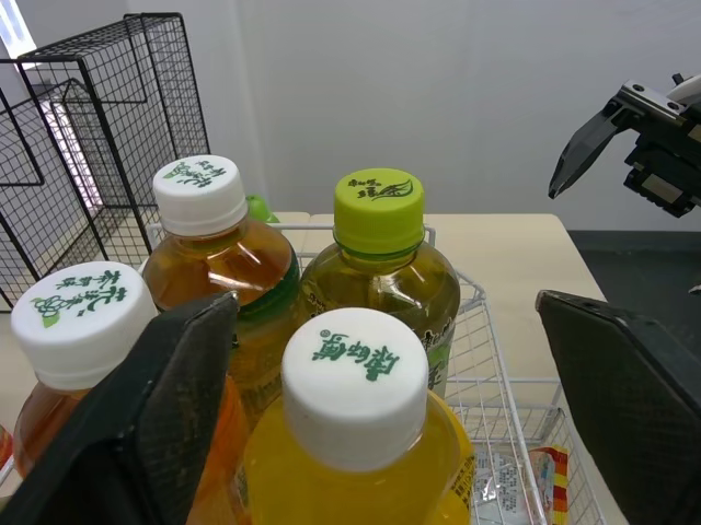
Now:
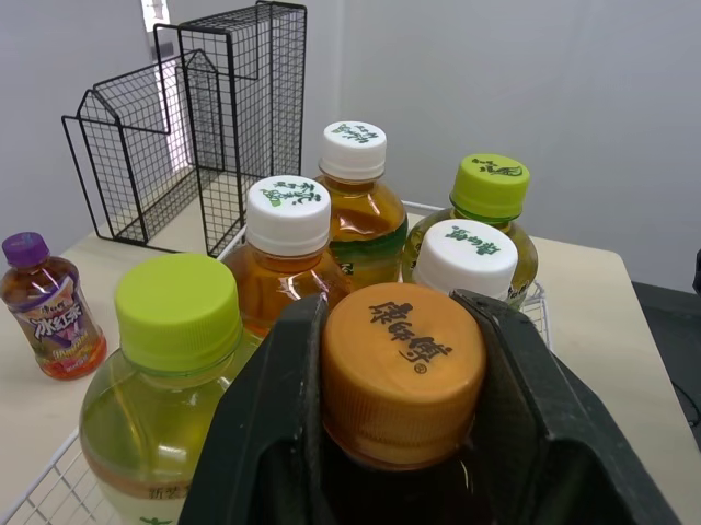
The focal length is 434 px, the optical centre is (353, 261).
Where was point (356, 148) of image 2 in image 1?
[196, 195]
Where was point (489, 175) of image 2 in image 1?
[370, 201]
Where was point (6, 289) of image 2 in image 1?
out of view
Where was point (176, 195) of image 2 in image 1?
[81, 245]
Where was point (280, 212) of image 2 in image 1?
[57, 337]
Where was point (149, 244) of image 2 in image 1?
hidden
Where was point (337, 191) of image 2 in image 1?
[196, 250]
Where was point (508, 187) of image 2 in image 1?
[397, 213]
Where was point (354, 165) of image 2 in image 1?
[200, 217]
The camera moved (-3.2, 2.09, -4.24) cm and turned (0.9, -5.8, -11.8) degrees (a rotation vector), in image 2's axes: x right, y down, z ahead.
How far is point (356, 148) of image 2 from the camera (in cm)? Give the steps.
In image 1: (196, 195)
Lens distortion: small
Without the rotation = (196, 195) rotated by (-0.9, 5.8, 11.8) degrees = (260, 178)
Parallax in x = 260 - 356 = -96 px
Pixels from centre = 260 - 353 = -93 px
Depth = (focal length * move right - pixels from centre * move ahead) / parallax = (434 * (-3.2) - (-93) * (-4.24)) / (-96) = (-1388.8 - 394.32) / (-96) = -1783.12 / (-96) = 18.6 cm
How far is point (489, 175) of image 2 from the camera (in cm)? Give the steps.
In image 1: (370, 201)
Lens distortion: small
Without the rotation = (370, 201) rotated by (-0.9, 5.8, 11.8) degrees = (425, 217)
Parallax in x = 425 - 489 = -64 px
Pixels from centre = 425 - 353 = 72 px
Depth = (focal length * move right - pixels from centre * move ahead) / parallax = (434 * (-3.2) - 72 * (-4.24)) / (-64) = (-1388.8 - (-305.28)) / (-64) = -1083.52 / (-64) = 16.9 cm
